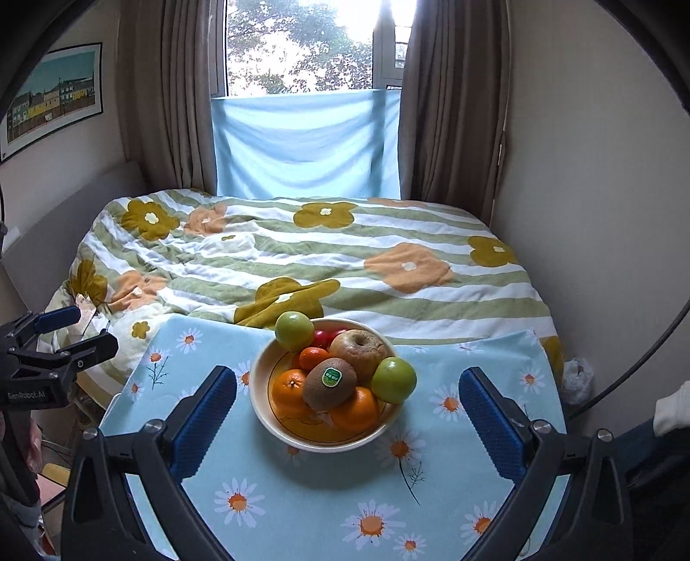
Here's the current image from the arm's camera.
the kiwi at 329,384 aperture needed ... 6.6 centimeters.
